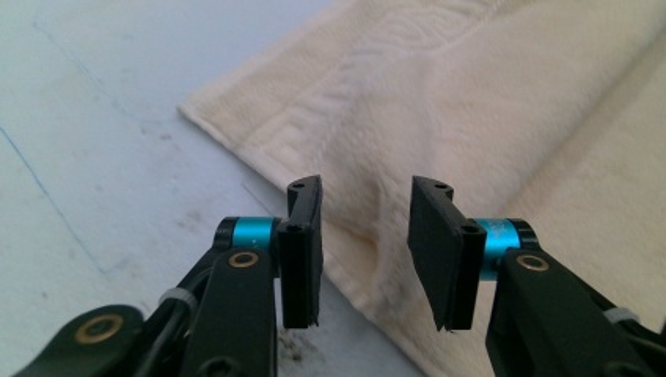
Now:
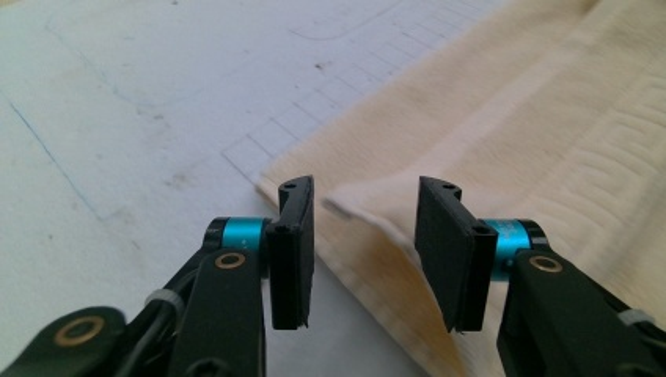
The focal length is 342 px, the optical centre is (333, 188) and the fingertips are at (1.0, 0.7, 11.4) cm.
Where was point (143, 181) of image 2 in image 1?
[151, 221]
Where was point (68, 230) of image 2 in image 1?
[65, 286]
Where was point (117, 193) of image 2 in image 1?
[120, 237]
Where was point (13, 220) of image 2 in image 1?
[1, 273]
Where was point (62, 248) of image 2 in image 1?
[59, 310]
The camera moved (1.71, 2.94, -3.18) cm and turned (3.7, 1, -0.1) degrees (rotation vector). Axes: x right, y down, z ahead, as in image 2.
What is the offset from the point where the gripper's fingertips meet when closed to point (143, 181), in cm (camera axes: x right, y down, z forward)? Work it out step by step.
Same point in image 1: (151, 221)
Lens distortion: small
Without the rotation = (151, 221) rotated by (-3.7, -1, 0.1) degrees = (142, 244)
Disparity in y = 244 − 181 = 63 px
Pixels from centre = 244 − 188 = 56 px
Depth = (focal length × move down − pixels from centre × move ahead) / disparity = (342 × 2.94 − 56 × (-3.18)) / 63 = (1005.48 − (-178.08)) / 63 = 1183.56 / 63 = 18.8 cm
Right of the camera = (x − centre x) × depth / focal length = (143 − 333) × 18.8 / 342 = -10.4 cm
Down from the camera = (y − centre y) × depth / focal length = (181 − 188) × 18.8 / 342 = -0.4 cm
From the fingertips = (right, down, depth) − fingertips = (-10.4, -0.4, 18.8) − (1.0, 0.7, 11.4) = (-11.4, -1.1, 7.4) cm
Between the fingers? no
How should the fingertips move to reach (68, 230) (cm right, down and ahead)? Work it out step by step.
Same point in image 1: (65, 286)
Lens distortion: small
Without the rotation = (65, 286) rotated by (-3.7, -1, 0.1) degrees = (49, 311)
Disparity in y = 311 − 230 = 81 px
Pixels from centre = 311 − 188 = 123 px
Depth = (focal length × move down − pixels from centre × move ahead) / disparity = (342 × 2.94 − 123 × (-3.18)) / 81 = (1005.48 − (-391.14)) / 81 = 1396.62 / 81 = 17.2 cm
Right of the camera ≈ -13.5 cm
Down from the camera ≈ 2.1 cm
From the fingertips = (right, down, depth) − fingertips = (-13.5, 2.1, 17.2) − (1.0, 0.7, 11.4) = (-14.5, 1.4, 5.8) cm
Between the fingers? no
